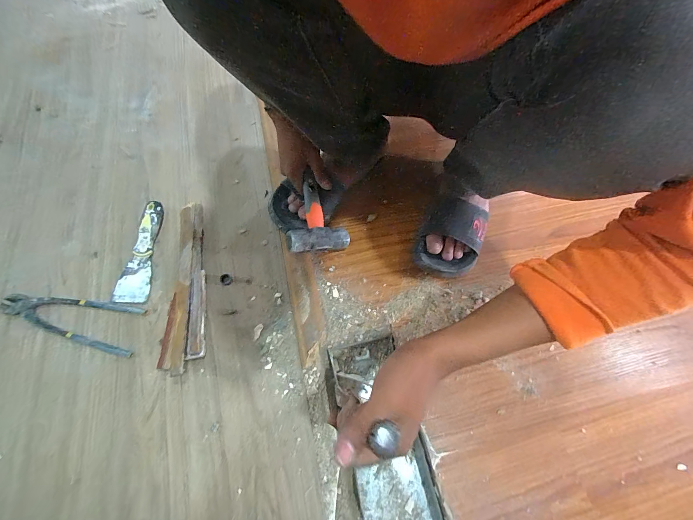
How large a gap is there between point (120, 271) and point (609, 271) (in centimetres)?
67.9

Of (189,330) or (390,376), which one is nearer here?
(390,376)

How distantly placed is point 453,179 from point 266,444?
0.521 m

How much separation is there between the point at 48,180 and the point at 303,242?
547 mm

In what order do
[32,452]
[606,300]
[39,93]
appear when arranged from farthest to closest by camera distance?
[39,93] → [32,452] → [606,300]

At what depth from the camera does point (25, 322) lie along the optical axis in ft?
1.561

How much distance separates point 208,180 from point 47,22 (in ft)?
2.523

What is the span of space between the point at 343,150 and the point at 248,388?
0.414 m

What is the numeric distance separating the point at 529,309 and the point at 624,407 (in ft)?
1.248

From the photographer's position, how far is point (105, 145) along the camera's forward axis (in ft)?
2.100

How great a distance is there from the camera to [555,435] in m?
0.437

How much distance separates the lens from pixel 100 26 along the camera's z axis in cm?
80.6

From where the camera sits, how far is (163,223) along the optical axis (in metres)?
0.571

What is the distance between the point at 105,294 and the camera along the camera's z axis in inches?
19.78

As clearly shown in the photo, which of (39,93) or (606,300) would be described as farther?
(39,93)

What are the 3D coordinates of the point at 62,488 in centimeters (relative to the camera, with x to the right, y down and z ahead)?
(-38.2, 30.7, 40.1)

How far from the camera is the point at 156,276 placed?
0.519 metres

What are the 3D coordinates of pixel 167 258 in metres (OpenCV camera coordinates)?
(-0.320, -0.002, 0.532)

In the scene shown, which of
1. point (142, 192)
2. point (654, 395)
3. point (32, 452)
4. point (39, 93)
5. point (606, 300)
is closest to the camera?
point (606, 300)

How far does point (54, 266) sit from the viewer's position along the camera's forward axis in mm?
513

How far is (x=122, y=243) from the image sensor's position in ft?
1.801

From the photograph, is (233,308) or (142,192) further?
(142,192)

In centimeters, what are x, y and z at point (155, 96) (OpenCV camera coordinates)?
(-44.6, -38.2, 69.5)
